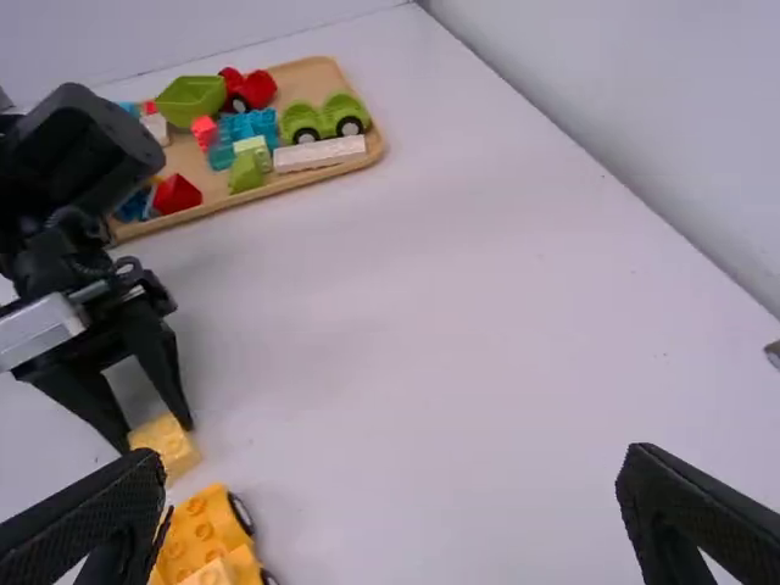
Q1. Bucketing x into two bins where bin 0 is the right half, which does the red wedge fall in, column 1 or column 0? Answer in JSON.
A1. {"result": "column 1"}

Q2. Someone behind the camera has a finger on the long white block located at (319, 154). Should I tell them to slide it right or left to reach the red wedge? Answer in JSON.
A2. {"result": "left"}

